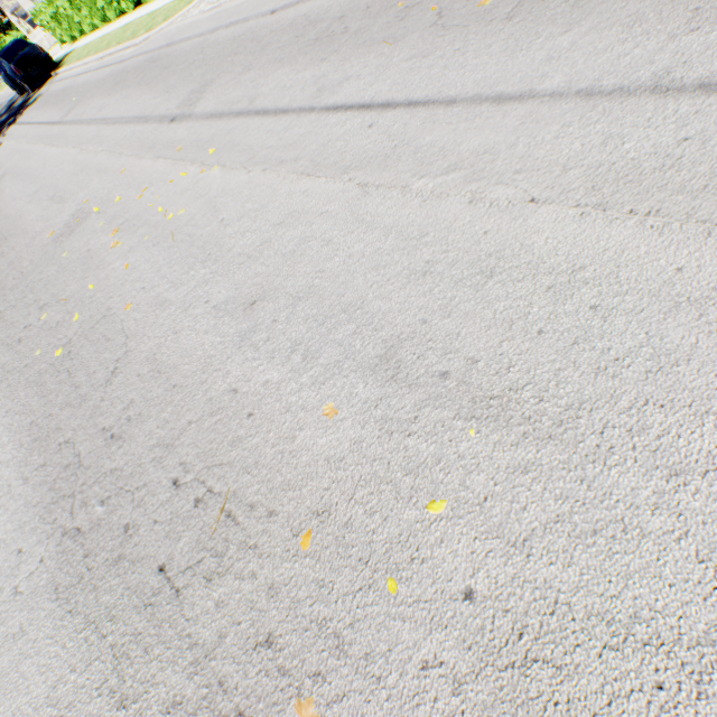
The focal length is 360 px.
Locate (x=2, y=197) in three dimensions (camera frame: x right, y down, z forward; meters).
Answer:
(-8.53, -3.86, 8.60)

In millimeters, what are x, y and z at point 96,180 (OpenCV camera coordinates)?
(-4344, -2949, 5953)

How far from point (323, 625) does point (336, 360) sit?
1.25 m

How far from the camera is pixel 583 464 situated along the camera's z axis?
137cm

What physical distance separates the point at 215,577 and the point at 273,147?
3860mm

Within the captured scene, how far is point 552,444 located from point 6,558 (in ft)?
11.6

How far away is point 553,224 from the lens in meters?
1.92

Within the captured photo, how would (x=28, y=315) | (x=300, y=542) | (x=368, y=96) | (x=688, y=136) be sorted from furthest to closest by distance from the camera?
(x=28, y=315) → (x=368, y=96) → (x=688, y=136) → (x=300, y=542)

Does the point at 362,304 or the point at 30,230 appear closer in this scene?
the point at 362,304

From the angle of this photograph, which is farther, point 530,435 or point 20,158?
point 20,158

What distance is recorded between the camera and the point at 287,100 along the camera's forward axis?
4188 mm

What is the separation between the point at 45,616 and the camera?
2.10m

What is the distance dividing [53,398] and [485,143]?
4.12m

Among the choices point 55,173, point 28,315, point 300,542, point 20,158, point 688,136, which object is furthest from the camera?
point 20,158

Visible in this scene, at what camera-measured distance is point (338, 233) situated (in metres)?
2.63

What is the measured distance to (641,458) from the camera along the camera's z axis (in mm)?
1309

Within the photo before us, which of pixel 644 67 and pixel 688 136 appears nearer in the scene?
pixel 688 136

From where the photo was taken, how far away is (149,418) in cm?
254

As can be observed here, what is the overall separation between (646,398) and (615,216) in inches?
38.2

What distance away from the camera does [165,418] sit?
2.47 meters

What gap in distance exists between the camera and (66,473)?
2645mm

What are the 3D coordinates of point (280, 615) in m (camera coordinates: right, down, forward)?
(-0.34, 1.12, 1.56)

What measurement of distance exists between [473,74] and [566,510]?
127 inches
